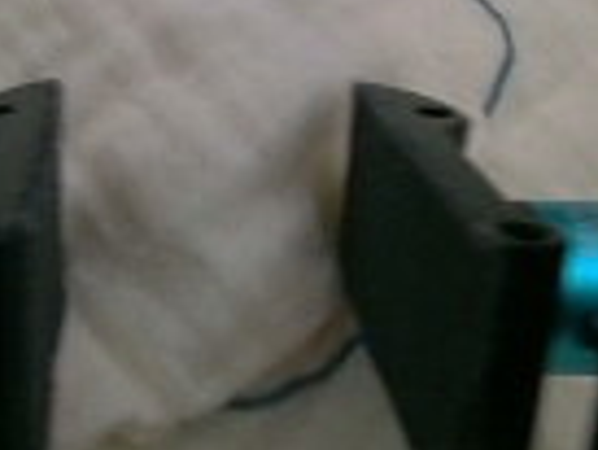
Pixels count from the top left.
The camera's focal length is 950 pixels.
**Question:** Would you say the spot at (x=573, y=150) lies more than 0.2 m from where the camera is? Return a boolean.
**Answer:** false

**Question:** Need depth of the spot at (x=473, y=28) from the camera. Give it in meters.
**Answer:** 0.120 m

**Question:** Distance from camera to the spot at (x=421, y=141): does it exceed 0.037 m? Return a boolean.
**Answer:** true

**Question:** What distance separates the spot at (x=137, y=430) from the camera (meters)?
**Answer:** 0.092 m

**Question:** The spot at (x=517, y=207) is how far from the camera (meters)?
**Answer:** 0.080 m

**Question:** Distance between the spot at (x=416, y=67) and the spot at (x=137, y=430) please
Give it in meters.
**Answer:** 0.052 m

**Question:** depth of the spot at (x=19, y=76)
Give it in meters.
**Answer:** 0.100 m

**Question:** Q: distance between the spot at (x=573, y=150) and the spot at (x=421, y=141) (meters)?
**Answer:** 0.032 m

